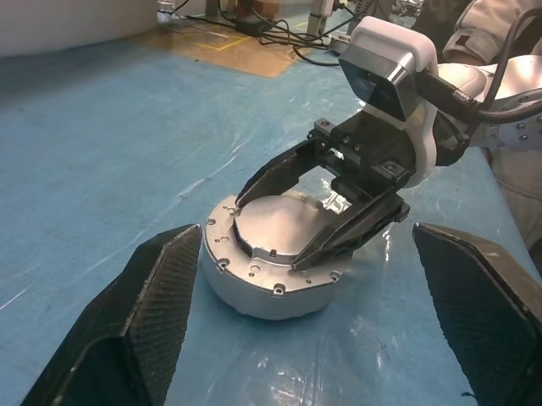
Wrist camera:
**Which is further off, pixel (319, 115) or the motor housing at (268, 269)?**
pixel (319, 115)

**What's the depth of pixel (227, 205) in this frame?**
22.3 centimeters

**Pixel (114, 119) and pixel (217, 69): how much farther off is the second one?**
19.8 centimeters

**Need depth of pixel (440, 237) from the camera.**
8.7 centimeters

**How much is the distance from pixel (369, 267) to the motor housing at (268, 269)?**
8.9 centimeters

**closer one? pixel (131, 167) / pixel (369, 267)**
pixel (369, 267)

